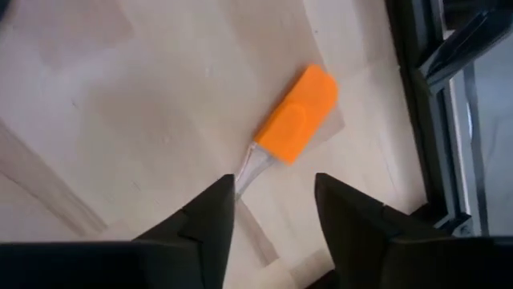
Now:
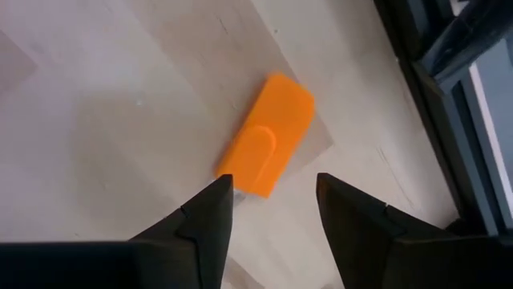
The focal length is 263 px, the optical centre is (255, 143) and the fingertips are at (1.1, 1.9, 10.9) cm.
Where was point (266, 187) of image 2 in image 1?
[291, 156]
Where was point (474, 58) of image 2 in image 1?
[454, 72]
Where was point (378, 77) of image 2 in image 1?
[383, 81]
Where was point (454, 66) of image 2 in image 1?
[441, 75]
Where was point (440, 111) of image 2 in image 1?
[425, 110]
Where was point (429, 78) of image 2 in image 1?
[423, 81]
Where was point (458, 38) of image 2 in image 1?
[446, 56]
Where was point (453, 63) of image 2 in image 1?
[441, 73]
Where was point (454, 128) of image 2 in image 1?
[434, 125]
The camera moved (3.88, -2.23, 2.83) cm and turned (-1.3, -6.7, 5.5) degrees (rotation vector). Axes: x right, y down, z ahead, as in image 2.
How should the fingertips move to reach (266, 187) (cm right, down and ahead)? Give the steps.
Match in image 1: (291, 156)
Lens distortion: small
Without the rotation = (291, 156) rotated by (1.3, 6.7, -5.5) degrees = (324, 145)
Disparity in x = 324 − 266 = 58 px
Pixels from centre = 324 − 255 = 69 px
Depth = (focal length × move right − pixels from centre × move ahead) ÷ disparity = (263 × 3.88 − 69 × 2.83) ÷ 58 = (1020.44 − 195.27) ÷ 58 = 825.17 ÷ 58 = 14.2 cm
Right of the camera = (x − centre x) × depth ÷ focal length = (266 − 255) × 14.2 ÷ 263 = 0.6 cm
Down from the camera = (y − centre y) × depth ÷ focal length = (187 − 143) × 14.2 ÷ 263 = 2.4 cm
Offset = (right, down, depth) − fingertips = (0.6, 2.4, 14.2) − (1.1, 1.9, 10.9) = (-0.5, 0.5, 3.3) cm
Would closing now pinch that exact spot? no
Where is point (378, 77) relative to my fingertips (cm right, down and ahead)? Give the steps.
Match in image 1: (383, 81)
Lens distortion: small
Without the rotation = (383, 81) rotated by (1.3, 6.7, -5.5) degrees = (417, 56)
Disparity in x = 417 − 378 = 39 px
Pixels from centre = 417 − 255 = 162 px
Depth = (focal length × move right − pixels from centre × move ahead) ÷ disparity = (263 × 3.88 − 162 × 2.83) ÷ 39 = (1020.44 − 458.46) ÷ 39 = 561.98 ÷ 39 = 14.4 cm
Right of the camera = (x − centre x) × depth ÷ focal length = (378 − 255) × 14.4 ÷ 263 = 6.7 cm
Down from the camera = (y − centre y) × depth ÷ focal length = (77 − 143) × 14.4 ÷ 263 = -3.6 cm
Offset = (right, down, depth) − fingertips = (6.7, -3.6, 14.4) − (1.1, 1.9, 10.9) = (5.6, -5.5, 3.5) cm
Would closing now pinch that exact spot? no
